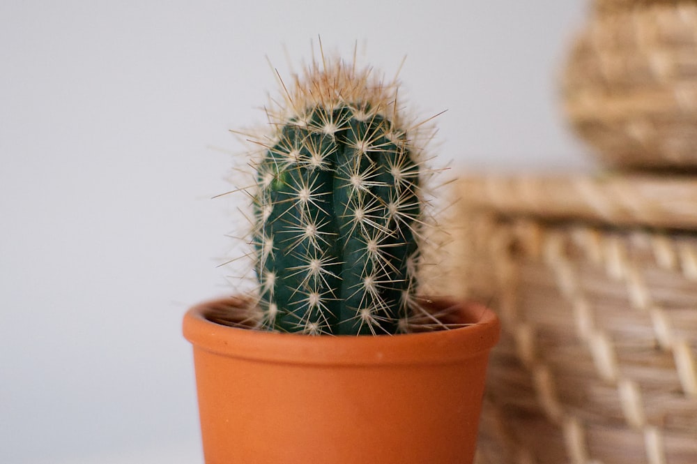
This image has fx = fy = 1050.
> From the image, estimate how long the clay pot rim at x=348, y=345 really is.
9 centimeters
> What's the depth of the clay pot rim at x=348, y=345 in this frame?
29 centimeters
